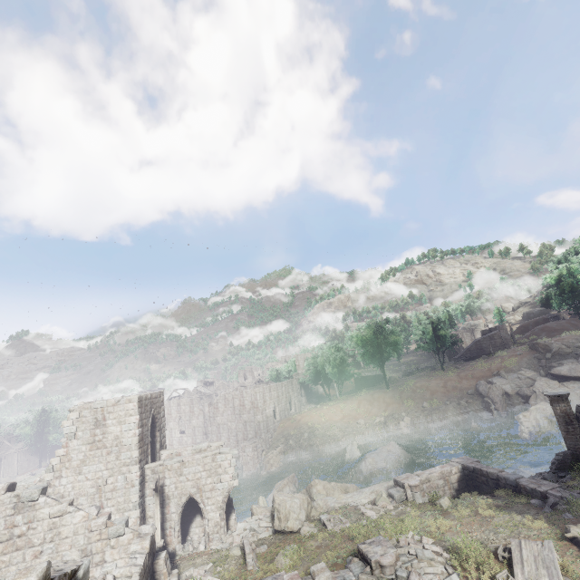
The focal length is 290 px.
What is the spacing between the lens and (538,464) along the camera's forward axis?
26.7m

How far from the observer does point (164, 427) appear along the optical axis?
79.3 ft

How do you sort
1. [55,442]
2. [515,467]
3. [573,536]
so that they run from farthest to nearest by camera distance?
1. [55,442]
2. [515,467]
3. [573,536]

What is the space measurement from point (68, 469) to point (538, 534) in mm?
25196

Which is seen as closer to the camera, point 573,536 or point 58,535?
point 573,536

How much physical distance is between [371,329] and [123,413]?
139 feet

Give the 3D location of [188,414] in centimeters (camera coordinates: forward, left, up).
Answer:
(4994, 1756, -2146)

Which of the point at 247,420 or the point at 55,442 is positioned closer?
the point at 247,420

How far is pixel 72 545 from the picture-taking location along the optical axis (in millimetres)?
13352

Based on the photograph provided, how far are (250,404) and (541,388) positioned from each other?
132 feet

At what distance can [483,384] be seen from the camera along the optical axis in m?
43.4

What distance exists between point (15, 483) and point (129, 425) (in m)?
5.70

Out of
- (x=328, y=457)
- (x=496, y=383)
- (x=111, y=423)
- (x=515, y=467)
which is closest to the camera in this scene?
(x=111, y=423)

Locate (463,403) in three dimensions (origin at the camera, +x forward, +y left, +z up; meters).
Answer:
(42.34, -25.34, -16.61)

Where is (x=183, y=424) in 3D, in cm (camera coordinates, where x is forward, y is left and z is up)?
(6131, 2251, -2845)

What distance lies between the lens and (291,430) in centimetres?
4675

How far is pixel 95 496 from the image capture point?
1783 cm

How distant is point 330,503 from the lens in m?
20.2

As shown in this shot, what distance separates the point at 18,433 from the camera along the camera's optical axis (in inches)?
2805

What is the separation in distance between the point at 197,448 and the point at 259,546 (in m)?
8.98

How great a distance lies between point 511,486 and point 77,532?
22811mm

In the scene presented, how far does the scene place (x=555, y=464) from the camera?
1802 centimetres
